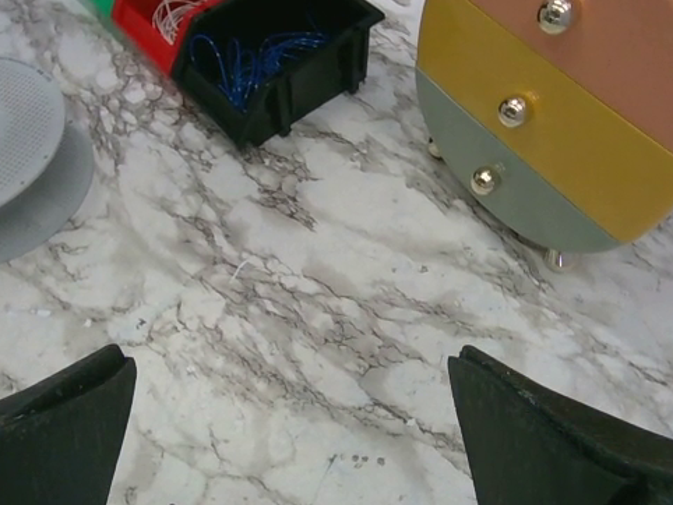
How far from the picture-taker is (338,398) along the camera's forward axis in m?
0.420

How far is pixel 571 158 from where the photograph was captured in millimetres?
376

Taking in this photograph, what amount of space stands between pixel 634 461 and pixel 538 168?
36.1cm

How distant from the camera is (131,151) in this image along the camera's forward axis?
544 millimetres

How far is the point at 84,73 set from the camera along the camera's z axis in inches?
23.65

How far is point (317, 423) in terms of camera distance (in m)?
0.410

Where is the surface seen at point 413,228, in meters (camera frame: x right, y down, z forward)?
(0.069, -0.021, 0.500)

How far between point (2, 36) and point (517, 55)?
584 millimetres

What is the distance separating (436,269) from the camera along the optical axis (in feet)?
1.570

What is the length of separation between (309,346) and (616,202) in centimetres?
24.3

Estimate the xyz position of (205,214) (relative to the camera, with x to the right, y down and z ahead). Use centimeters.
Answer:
(-12.1, -3.5, 50.6)

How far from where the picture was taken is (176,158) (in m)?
0.539

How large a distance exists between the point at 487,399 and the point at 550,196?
0.325 m

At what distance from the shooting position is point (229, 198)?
1.689 feet

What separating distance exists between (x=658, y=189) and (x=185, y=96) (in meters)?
0.447

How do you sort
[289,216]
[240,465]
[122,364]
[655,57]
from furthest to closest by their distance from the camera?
[289,216]
[240,465]
[655,57]
[122,364]

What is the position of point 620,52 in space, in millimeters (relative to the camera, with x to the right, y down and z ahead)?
(156, -110, 313)

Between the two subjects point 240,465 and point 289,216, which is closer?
point 240,465

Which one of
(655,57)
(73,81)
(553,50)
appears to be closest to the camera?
(655,57)

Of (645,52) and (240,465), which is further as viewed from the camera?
(240,465)

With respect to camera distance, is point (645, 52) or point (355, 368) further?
point (355, 368)

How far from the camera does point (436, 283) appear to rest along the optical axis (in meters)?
0.471

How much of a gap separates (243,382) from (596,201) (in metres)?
0.288
